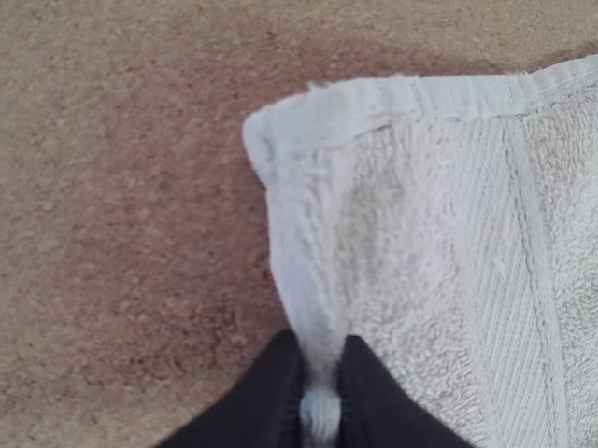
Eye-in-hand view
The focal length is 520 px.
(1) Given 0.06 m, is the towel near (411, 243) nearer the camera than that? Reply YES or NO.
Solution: NO
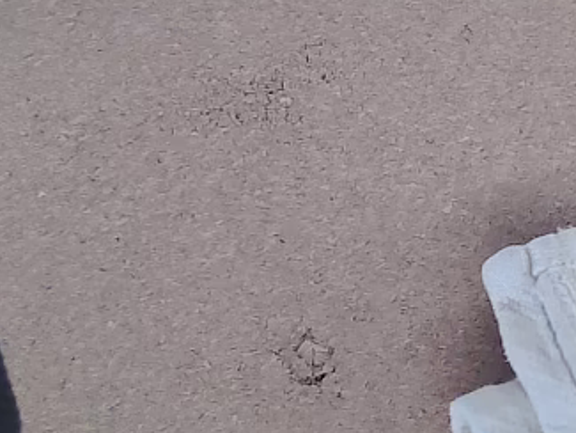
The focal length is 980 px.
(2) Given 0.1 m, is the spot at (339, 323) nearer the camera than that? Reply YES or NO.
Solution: NO
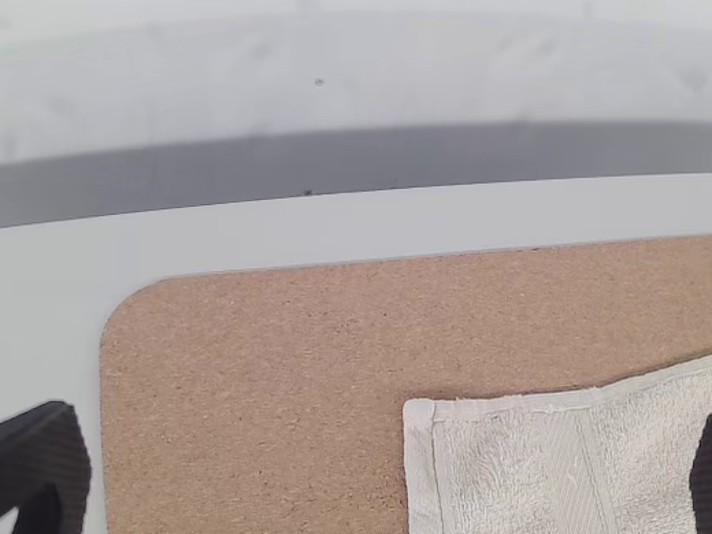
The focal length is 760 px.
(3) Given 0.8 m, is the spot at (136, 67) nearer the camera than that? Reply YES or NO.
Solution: YES
